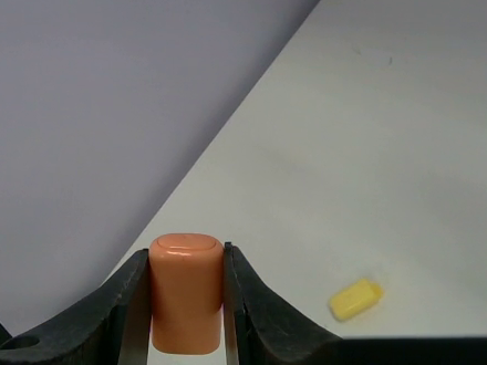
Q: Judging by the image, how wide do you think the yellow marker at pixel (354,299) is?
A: roughly 0.9in
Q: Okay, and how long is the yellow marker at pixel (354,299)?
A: About 1.8in.
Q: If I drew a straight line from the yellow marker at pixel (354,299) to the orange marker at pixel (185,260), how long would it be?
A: About 11.4in, straight-line.
